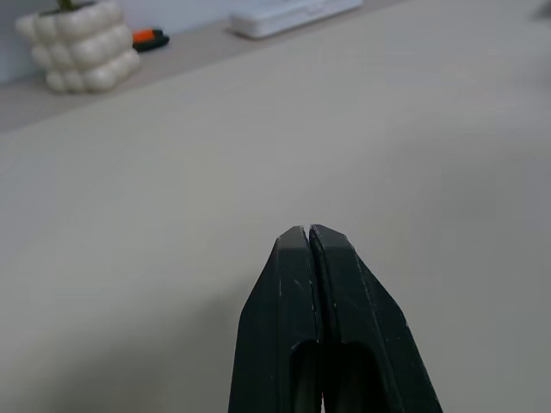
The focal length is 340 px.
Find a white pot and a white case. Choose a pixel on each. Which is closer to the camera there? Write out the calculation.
White pot: pixel (80, 57), depth ≈ 35.0 cm
White case: pixel (293, 13), depth ≈ 44.3 cm
Compare the depths: 35.0 < 44.3
Closer: white pot
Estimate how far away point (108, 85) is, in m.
0.372
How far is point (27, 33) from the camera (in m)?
0.347
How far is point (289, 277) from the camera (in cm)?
6.9
